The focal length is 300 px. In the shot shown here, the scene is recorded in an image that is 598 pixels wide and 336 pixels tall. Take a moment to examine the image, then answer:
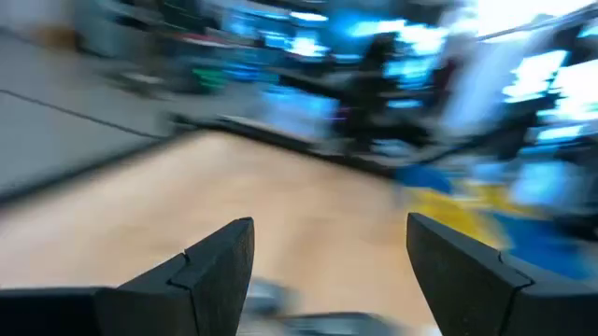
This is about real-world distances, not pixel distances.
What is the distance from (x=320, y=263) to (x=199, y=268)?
0.326m

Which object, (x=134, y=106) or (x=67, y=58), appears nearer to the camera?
(x=134, y=106)

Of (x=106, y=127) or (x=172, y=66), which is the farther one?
(x=172, y=66)

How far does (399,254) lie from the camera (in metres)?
0.438

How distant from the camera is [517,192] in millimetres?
664

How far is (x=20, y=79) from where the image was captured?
3.392m

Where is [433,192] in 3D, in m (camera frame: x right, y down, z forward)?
(0.244, 0.040, 0.559)

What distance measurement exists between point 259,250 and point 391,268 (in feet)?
0.579

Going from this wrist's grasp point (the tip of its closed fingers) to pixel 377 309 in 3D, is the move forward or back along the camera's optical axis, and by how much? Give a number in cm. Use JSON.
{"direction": "forward", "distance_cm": 21.6}

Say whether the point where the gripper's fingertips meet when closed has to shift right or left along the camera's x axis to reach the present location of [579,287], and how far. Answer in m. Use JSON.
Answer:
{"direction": "right", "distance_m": 0.044}

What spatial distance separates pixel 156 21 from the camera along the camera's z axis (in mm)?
4026

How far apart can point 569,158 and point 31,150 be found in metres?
2.777

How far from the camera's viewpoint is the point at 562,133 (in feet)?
2.290

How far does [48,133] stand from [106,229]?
8.676 ft

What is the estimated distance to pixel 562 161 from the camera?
0.716 metres

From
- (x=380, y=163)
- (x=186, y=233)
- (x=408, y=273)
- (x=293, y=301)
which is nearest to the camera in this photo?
(x=293, y=301)

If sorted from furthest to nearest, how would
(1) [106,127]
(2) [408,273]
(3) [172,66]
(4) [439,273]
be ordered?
1. (3) [172,66]
2. (1) [106,127]
3. (2) [408,273]
4. (4) [439,273]

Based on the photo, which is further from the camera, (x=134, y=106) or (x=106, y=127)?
(x=134, y=106)

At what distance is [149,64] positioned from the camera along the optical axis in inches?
166.21

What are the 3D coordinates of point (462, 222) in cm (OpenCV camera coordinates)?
(29.4, 9.5, 55.1)

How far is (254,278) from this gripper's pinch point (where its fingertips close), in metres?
0.245

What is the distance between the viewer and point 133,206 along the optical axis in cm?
39.4

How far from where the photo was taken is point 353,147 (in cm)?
76.4

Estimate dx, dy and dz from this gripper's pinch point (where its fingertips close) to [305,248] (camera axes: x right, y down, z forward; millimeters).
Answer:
(-5, 83, 289)

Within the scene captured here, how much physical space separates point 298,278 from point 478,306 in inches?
11.49

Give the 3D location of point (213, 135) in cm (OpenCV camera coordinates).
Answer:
(-21.1, -8.5, 72.5)

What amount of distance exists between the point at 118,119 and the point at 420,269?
3.397 m
